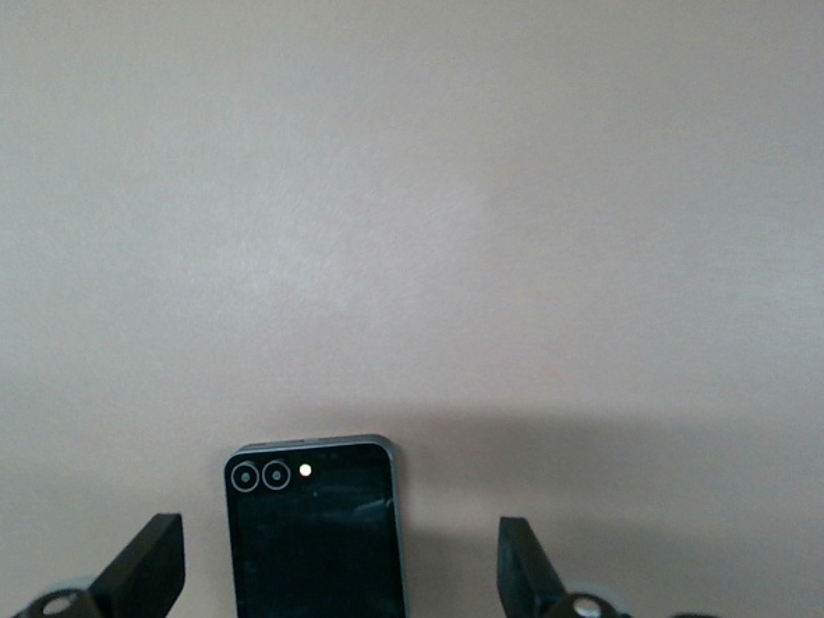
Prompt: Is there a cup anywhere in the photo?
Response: No, there is no cup in view.

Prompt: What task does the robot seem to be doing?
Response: Picking up or placing a phone

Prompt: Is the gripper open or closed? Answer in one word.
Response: Open

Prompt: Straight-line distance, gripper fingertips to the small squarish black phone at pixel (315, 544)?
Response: 6.9 centimetres

